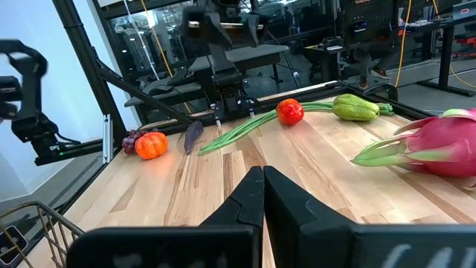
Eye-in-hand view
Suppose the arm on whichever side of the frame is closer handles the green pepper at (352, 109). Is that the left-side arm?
no
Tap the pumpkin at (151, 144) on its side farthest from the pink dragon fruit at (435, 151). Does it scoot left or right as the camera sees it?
right
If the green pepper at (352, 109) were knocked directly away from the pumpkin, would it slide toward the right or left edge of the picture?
right
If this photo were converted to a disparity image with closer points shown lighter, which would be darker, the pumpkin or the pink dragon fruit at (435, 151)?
the pumpkin
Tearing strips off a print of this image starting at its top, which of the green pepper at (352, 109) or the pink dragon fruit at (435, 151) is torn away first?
the green pepper
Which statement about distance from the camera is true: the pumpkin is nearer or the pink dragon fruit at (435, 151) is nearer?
the pink dragon fruit is nearer
